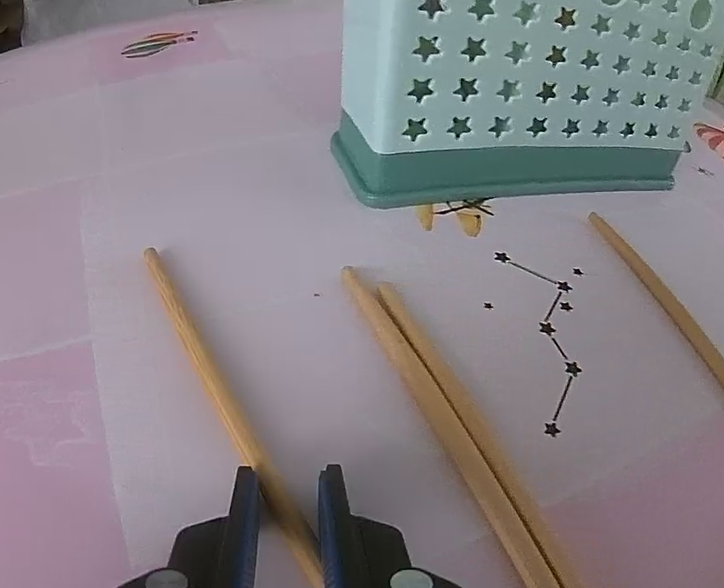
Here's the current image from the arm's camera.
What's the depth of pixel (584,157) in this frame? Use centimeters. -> 22.6
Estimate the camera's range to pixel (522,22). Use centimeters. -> 16.9
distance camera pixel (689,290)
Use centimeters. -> 20.2
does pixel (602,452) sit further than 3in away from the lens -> yes
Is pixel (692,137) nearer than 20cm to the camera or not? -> no
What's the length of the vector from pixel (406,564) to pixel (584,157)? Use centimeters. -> 20.4
